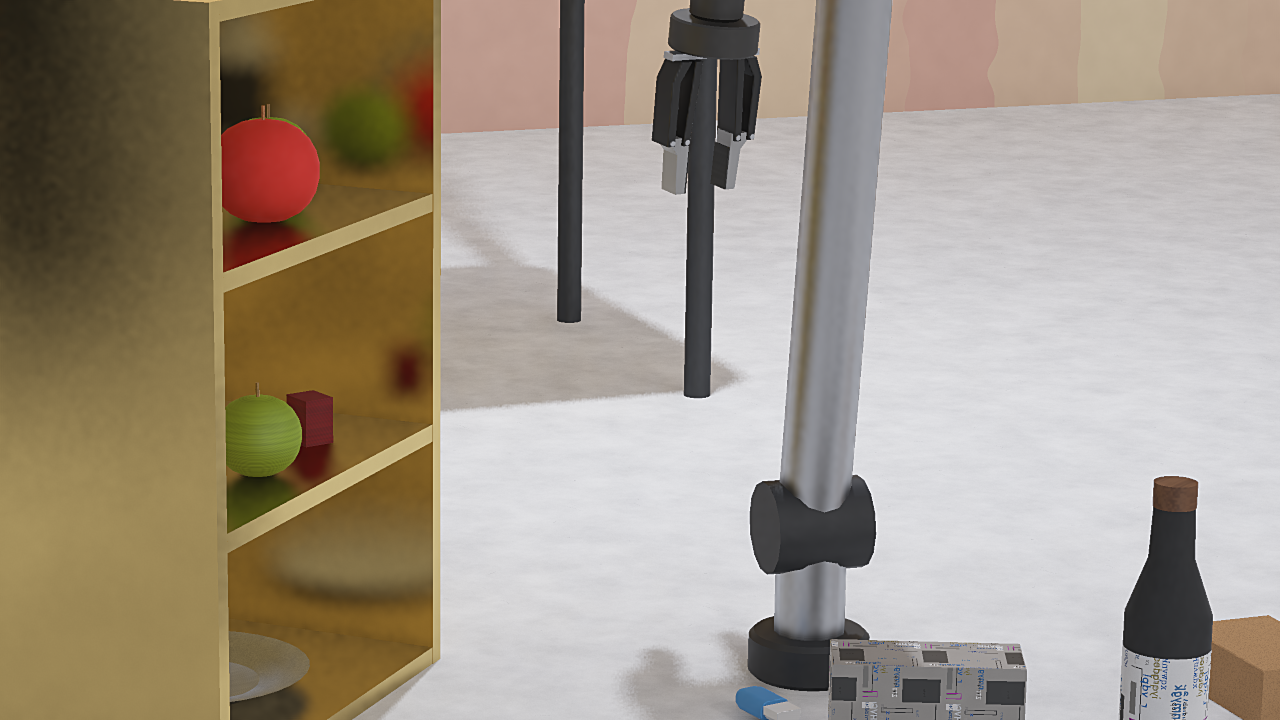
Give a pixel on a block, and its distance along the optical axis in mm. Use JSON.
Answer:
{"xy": [313, 416], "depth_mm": 2331}

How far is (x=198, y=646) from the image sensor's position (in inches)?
83.45

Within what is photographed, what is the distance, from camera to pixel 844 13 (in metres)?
2.25

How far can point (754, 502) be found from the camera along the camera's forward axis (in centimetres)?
242.1

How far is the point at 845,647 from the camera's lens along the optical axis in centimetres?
224.6

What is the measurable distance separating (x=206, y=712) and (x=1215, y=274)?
2.13 metres

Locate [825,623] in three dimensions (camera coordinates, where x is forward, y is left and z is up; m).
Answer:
(2.405, -0.141, -0.201)

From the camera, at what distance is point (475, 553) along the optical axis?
273.8 centimetres

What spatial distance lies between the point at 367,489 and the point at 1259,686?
27.20 inches

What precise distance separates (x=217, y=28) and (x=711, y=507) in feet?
3.25

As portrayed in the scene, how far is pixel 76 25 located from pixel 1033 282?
6.690ft

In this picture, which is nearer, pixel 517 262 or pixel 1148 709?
pixel 1148 709

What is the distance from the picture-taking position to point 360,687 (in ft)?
7.71

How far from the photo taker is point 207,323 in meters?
2.06

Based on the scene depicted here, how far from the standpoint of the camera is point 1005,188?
454.8 cm

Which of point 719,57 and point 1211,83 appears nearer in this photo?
point 719,57

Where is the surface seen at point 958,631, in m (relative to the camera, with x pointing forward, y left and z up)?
(2.547, -0.257, -0.219)

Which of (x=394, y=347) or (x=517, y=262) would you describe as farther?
(x=517, y=262)
